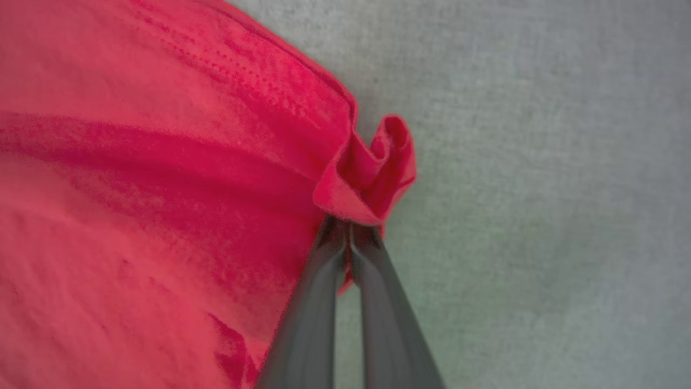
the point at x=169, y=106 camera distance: 9.9cm.
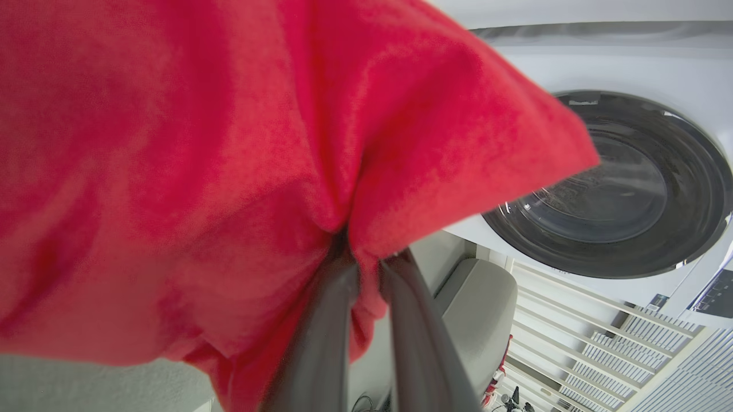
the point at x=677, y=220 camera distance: 46.4cm.
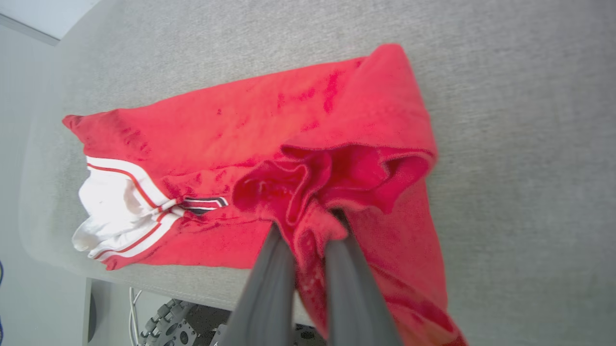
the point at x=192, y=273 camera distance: 22.3cm.
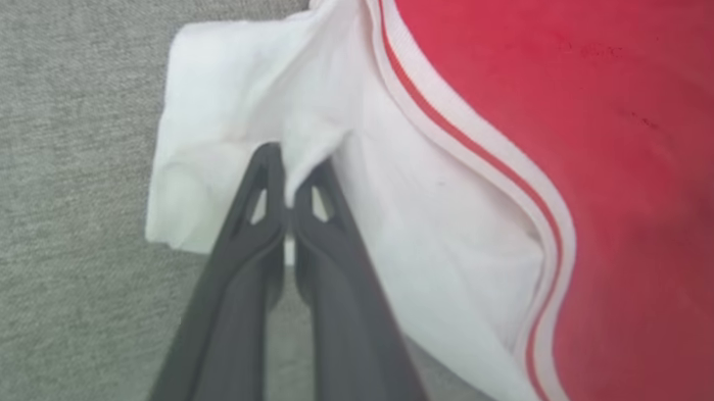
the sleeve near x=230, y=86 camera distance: 12.5cm.
